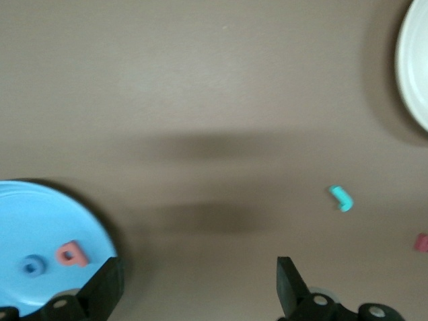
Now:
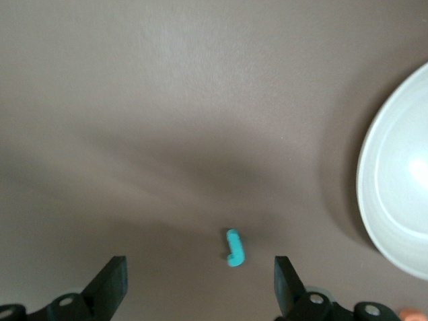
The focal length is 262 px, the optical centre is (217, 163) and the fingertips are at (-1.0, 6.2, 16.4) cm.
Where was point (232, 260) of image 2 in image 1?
[343, 206]
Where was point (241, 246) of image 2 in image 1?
[346, 193]
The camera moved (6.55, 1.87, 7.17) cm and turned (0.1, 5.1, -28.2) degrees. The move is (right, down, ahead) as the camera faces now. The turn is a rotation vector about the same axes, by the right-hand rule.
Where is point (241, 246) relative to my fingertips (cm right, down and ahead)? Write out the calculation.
Same point in image 1: (346, 193)
Lens distortion: small
With the camera's turn undone = (346, 193) rotated by (-0.1, -5.1, 28.2) degrees = (291, 242)
Disparity in x = 291 − 241 = 50 px
Pixels from centre = 291 − 217 = 74 px
Depth = (focal length × move right − pixels from centre × move ahead) / disparity = (262 × 6.55 − 74 × 7.17) / 50 = (1716.1 − 530.58) / 50 = 1185.52 / 50 = 23.7 cm
Right of the camera = (x − centre x) × depth / focal length = (241 − 217) × 23.7 / 262 = 2.2 cm
Down from the camera = (y − centre y) × depth / focal length = (246 − 163) × 23.7 / 262 = 7.5 cm
From the fingertips = (right, down, depth) − fingertips = (2.2, 7.5, 23.7) − (-1.0, 6.2, 16.4) = (3.2, 1.3, 7.3) cm
Between the fingers? no
